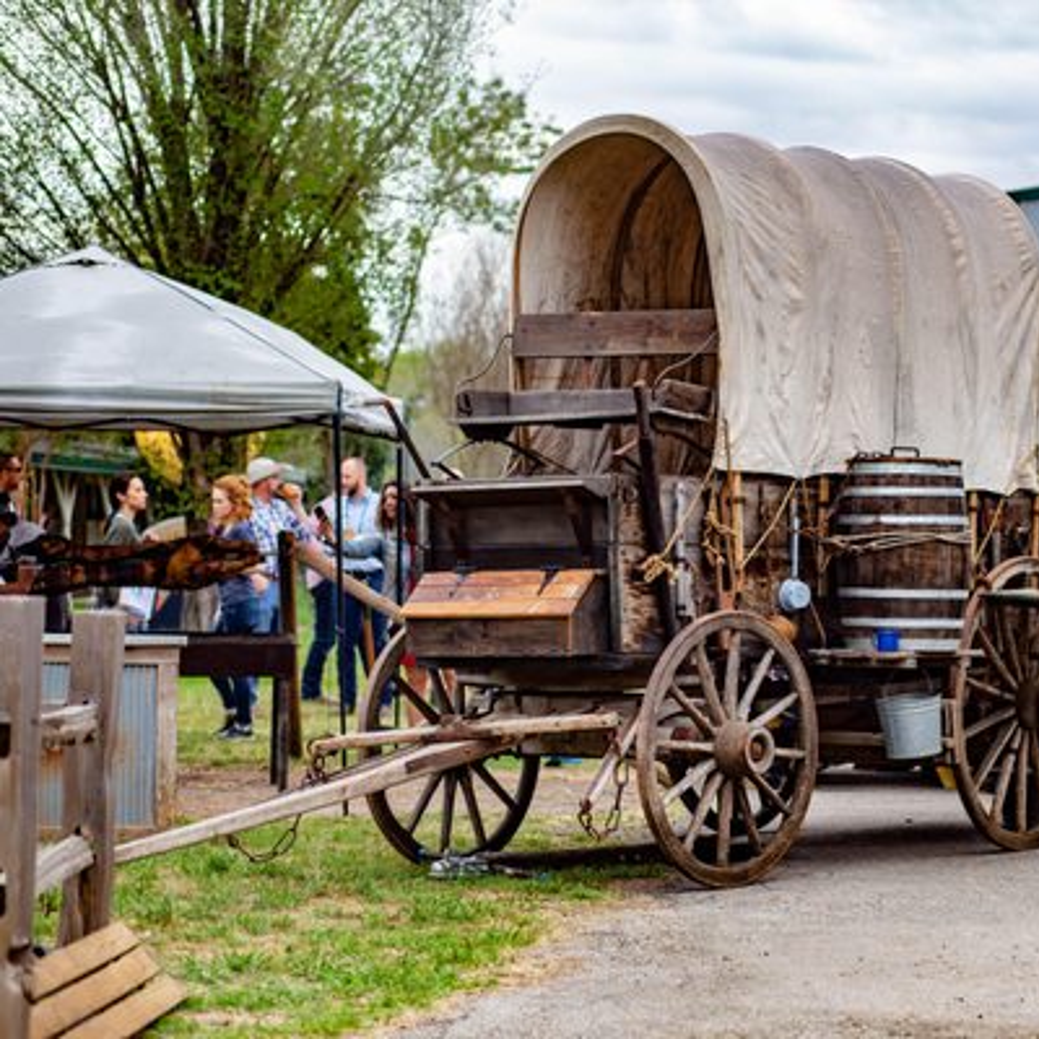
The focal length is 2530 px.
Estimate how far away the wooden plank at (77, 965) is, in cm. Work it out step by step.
Endpoints: (28, 984), (132, 930)
Actual span: about 34.7 cm
Apparent span = sqrt((132 - 28)^2 + (984 - 930)^2) = 117 px
Distance = focal length * actual span / apparent span = 2530 * 34.7 / 117 = 750.4 cm
